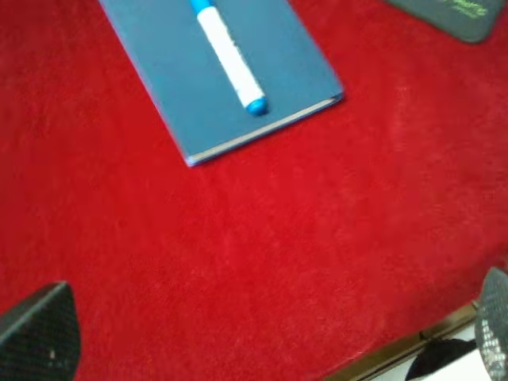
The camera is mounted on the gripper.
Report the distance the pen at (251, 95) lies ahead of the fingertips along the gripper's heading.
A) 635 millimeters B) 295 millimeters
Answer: B)
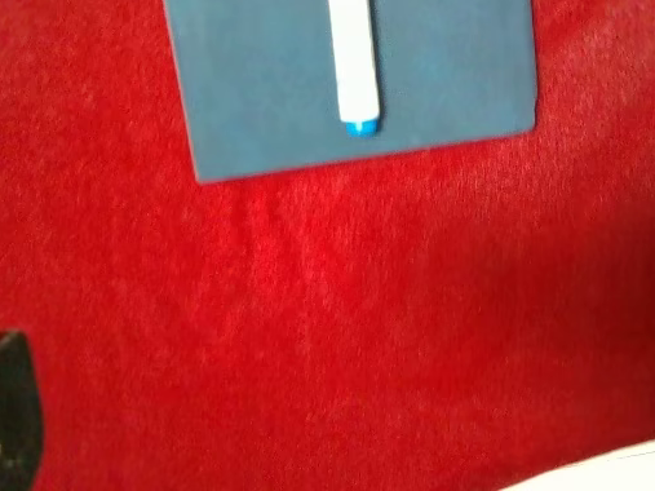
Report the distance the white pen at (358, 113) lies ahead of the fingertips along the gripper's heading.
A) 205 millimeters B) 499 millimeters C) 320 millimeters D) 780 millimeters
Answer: A)
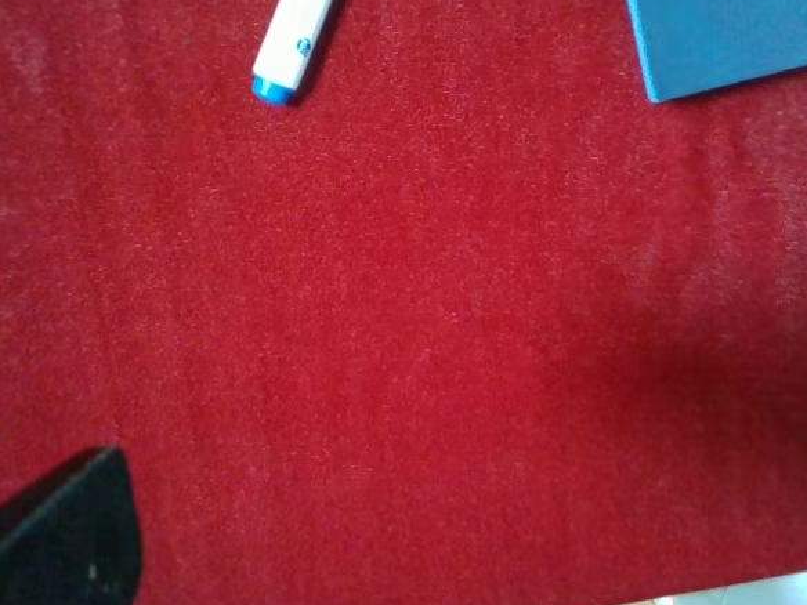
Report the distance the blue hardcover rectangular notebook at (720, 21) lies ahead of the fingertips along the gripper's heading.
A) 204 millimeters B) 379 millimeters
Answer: A)
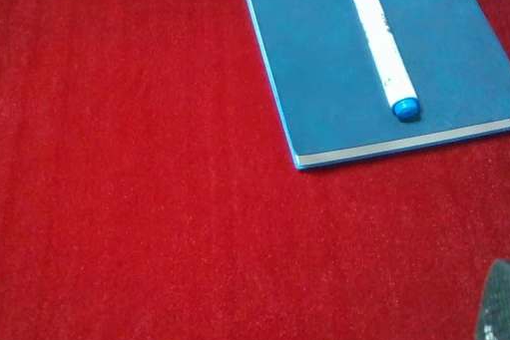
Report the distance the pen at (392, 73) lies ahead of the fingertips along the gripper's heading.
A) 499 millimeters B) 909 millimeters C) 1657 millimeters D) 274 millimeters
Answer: D)
